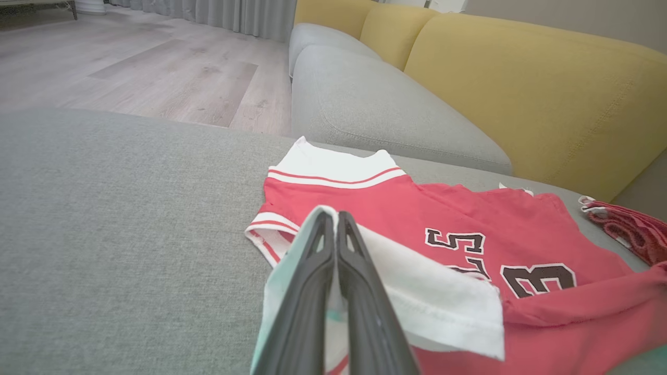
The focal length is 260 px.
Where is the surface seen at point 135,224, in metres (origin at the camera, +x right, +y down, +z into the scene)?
(-0.142, 0.018, 0.178)

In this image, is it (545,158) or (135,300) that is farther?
(545,158)

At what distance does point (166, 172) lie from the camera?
0.230 meters

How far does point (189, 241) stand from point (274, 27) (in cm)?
366.9

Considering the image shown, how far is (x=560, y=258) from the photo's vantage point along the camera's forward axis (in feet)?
0.818

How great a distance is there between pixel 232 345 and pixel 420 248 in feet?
0.502

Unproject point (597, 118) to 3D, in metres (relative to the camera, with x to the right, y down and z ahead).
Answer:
(0.606, -0.185, 0.553)

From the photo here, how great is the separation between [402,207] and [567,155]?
64.0 centimetres

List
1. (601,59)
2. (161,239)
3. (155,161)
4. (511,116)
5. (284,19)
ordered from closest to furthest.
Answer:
1. (161,239)
2. (155,161)
3. (601,59)
4. (511,116)
5. (284,19)

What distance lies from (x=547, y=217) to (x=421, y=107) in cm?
49.9

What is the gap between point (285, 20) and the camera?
3.050 meters

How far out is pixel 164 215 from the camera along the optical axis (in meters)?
0.191

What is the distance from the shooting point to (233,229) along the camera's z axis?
0.640 ft

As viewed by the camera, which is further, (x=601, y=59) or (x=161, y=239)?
(x=601, y=59)

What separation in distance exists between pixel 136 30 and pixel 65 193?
2.721 m

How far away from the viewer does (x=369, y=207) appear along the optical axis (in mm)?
245

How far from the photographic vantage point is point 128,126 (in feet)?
0.939

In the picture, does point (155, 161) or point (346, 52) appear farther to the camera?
point (346, 52)

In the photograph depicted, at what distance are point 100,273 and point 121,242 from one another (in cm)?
2.4

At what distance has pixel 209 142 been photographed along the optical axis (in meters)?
0.295

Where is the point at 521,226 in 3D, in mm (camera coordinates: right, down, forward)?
(214, 31, 284)

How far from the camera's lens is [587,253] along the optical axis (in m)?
0.262

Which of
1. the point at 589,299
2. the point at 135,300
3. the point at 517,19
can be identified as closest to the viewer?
the point at 135,300
